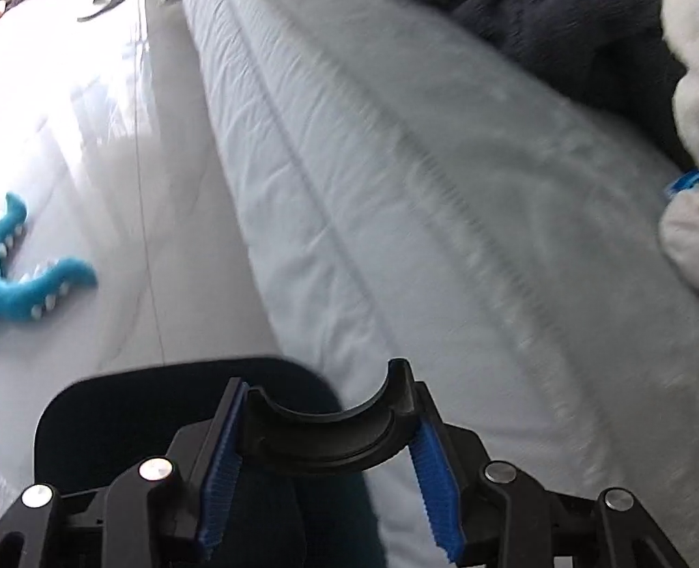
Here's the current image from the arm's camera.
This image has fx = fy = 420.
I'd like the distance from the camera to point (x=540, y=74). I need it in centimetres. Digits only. 25.7
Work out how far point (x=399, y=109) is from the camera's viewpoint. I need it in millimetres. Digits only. 212
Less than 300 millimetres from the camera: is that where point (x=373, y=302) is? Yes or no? Yes
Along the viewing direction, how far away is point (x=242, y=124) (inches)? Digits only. 13.6
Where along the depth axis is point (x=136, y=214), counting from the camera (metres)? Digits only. 0.654
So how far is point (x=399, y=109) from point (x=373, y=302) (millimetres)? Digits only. 104
